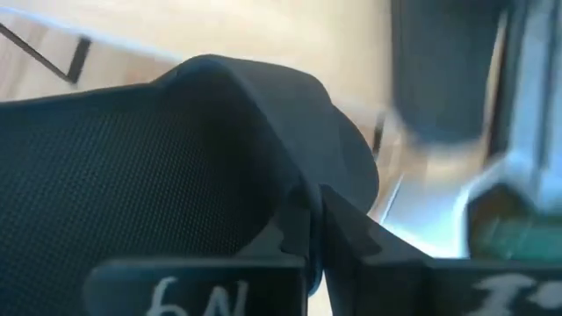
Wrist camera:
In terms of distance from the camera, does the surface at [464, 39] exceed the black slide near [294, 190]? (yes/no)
Yes
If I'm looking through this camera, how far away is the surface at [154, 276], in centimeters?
3.5 cm.
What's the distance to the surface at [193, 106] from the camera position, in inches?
Roughly 4.9 in from the viewpoint.
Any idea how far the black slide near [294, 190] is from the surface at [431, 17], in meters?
Roughly 0.262 m.
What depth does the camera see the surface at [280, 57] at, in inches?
Approximately 9.2 in.
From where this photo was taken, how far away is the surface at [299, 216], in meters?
The surface at [299, 216] sits about 0.081 m away.
